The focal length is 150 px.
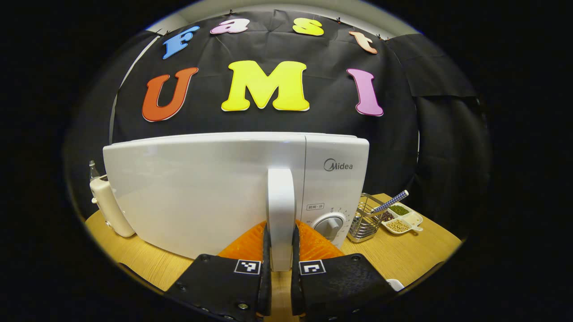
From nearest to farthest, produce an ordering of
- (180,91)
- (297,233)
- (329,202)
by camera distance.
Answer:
(297,233) < (329,202) < (180,91)

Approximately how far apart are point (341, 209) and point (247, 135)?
12.2 cm

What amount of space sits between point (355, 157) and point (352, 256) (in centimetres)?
9.4

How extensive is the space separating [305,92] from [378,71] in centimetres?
47.7

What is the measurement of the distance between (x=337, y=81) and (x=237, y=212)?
62.3cm

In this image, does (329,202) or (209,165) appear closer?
(209,165)

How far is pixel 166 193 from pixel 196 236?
0.068 meters

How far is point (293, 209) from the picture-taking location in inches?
3.87

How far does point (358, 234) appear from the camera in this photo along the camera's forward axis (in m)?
0.235

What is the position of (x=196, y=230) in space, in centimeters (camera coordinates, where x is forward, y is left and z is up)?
(12.3, 10.0, -8.6)

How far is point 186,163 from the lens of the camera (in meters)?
0.104

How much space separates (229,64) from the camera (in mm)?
421

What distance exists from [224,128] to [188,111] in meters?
0.185

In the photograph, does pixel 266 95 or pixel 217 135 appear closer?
pixel 217 135

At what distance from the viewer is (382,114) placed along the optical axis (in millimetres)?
503

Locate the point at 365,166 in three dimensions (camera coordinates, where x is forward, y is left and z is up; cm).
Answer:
(12.4, -7.8, -0.3)

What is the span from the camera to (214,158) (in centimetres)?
10.6

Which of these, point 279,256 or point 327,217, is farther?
point 327,217

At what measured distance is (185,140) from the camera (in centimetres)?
10.0

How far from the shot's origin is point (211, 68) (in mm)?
412

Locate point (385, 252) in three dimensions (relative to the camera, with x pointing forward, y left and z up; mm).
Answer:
(183, -209, -211)

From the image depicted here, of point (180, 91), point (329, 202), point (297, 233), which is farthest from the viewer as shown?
point (180, 91)

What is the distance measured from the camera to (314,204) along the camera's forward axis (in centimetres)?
12.8
